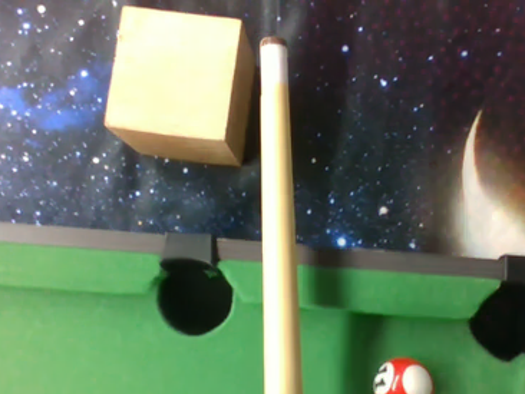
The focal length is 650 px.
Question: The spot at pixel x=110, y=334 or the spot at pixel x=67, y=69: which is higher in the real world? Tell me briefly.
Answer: The one that's higher is the spot at pixel x=110, y=334.

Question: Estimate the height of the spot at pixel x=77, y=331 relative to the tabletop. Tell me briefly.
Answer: Relative to the tabletop, the height of the spot at pixel x=77, y=331 is 53 mm.

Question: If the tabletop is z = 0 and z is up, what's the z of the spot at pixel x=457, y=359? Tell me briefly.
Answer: Relative to the tabletop, the height of the spot at pixel x=457, y=359 is 55 mm.

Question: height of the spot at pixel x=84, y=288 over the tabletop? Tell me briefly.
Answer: Measured up from the tabletop, the spot at pixel x=84, y=288 is at 69 mm.

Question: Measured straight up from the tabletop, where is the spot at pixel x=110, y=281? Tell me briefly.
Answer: Relative to the tabletop, the height of the spot at pixel x=110, y=281 is 69 mm.

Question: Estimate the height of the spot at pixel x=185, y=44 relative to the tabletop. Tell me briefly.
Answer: The spot at pixel x=185, y=44 is 59 mm above the tabletop.

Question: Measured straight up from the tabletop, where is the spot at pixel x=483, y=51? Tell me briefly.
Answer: The spot at pixel x=483, y=51 is 0 mm above the tabletop.

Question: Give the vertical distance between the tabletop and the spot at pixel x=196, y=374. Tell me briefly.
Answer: The spot at pixel x=196, y=374 is 54 mm above the tabletop.

